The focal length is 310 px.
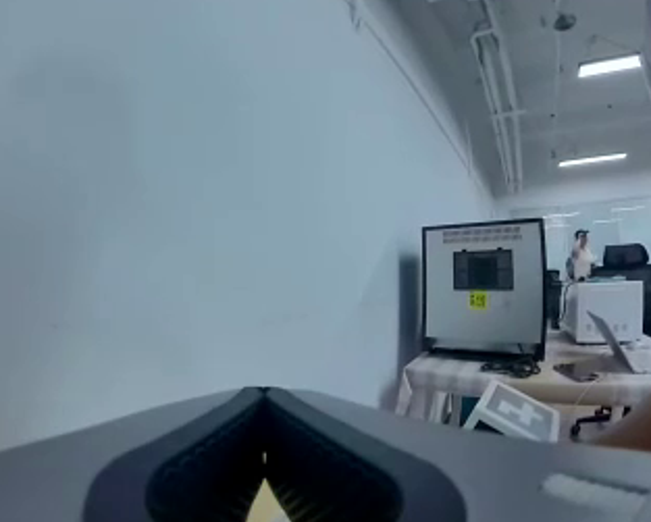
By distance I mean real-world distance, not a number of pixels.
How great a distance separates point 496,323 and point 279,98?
972 millimetres

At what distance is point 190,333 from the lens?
1.573 feet

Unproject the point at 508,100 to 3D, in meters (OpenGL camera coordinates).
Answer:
(1.988, 1.625, -2.939)

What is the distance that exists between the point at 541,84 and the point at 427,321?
4479mm

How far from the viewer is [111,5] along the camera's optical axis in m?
0.336

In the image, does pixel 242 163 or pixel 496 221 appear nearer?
pixel 242 163

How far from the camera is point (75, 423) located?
1.042ft

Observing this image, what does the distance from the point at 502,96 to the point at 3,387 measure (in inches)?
153.04

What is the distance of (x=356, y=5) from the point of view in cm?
107.2

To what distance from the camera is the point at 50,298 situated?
302 millimetres

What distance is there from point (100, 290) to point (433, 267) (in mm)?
1049

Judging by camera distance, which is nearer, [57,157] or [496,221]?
[57,157]

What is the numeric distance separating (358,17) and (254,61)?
0.775 metres

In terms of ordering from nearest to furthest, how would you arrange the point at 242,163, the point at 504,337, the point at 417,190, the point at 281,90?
the point at 242,163, the point at 281,90, the point at 504,337, the point at 417,190

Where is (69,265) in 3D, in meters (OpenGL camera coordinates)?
(-0.328, -0.011, -0.324)

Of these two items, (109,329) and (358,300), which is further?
(358,300)

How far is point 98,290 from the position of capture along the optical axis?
35.7 cm

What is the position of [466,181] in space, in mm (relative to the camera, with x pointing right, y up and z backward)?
(1468, 785, -3121)

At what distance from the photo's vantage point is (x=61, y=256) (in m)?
0.314

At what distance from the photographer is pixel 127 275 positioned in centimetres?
39.3

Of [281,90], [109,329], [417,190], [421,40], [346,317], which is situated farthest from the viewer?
[421,40]

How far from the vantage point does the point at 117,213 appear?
14.90 inches

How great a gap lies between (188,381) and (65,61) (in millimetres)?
537
